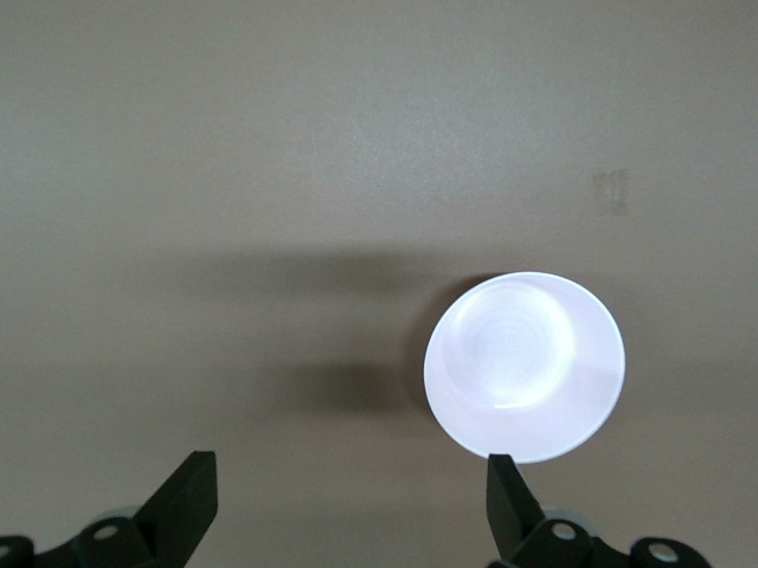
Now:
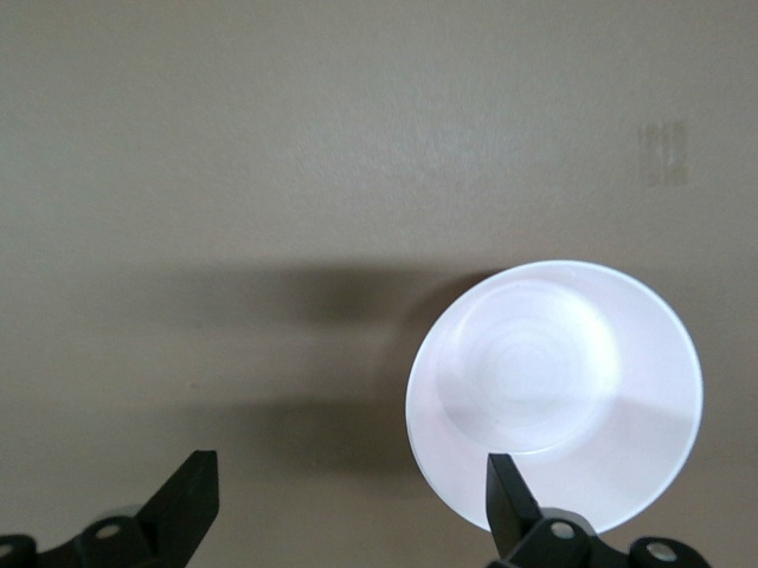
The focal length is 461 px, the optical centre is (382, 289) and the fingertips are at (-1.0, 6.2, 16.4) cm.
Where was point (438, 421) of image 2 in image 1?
[445, 382]
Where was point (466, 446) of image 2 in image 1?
[464, 400]
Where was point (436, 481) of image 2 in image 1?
[445, 423]
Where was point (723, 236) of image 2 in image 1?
[651, 253]
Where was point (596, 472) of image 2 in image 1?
[556, 417]
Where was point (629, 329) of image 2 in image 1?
[581, 318]
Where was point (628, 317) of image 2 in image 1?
[580, 310]
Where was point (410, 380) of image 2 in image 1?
[427, 352]
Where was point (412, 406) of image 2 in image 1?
[428, 371]
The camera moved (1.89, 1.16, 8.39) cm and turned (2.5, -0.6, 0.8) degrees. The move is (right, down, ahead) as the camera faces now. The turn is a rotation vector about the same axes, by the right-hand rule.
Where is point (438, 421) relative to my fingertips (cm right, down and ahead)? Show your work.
Same point in image 1: (445, 382)
Lens distortion: small
Corrected for the turn = (445, 382) rotated by (-2.5, 0.6, -0.8) degrees = (452, 402)
Shift in y = 402 - 421 = -19 px
Pixels from centre = 402 - 289 = 113 px
Depth = (focal length * move down - pixels from centre * move ahead) / shift = (461 * 1.16 - 113 * 8.39) / (-19) = (534.76 - 948.07) / (-19) = -413.31 / (-19) = 21.8 cm
Right of the camera = (x - centre x) * depth / focal length = (438 - 382) * 21.8 / 461 = 2.6 cm
Down from the camera = (y - centre y) * depth / focal length = (421 - 289) * 21.8 / 461 = 6.2 cm
From the fingertips = (right, down, depth) - fingertips = (2.6, 6.2, 21.8) - (-1.0, 6.2, 16.4) = (3.6, 0.0, 5.4) cm
Between the fingers? no
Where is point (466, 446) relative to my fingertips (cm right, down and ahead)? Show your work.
Same point in image 1: (464, 400)
Lens distortion: small
Corrected for the turn = (464, 400) rotated by (-2.5, 0.6, -0.8) degrees = (472, 421)
Shift in y = 421 - 446 = -25 px
Pixels from centre = 421 - 289 = 132 px
Depth = (focal length * move down - pixels from centre * move ahead) / shift = (461 * 1.16 - 132 * 8.39) / (-25) = (534.76 - 1107.48) / (-25) = -572.72 / (-25) = 22.9 cm
Right of the camera = (x - centre x) * depth / focal length = (466 - 382) * 22.9 / 461 = 4.2 cm
Down from the camera = (y - centre y) * depth / focal length = (446 - 289) * 22.9 / 461 = 7.8 cm
From the fingertips = (right, down, depth) - fingertips = (4.2, 7.8, 22.9) - (-1.0, 6.2, 16.4) = (5.2, 1.6, 6.5) cm
Between the fingers? no
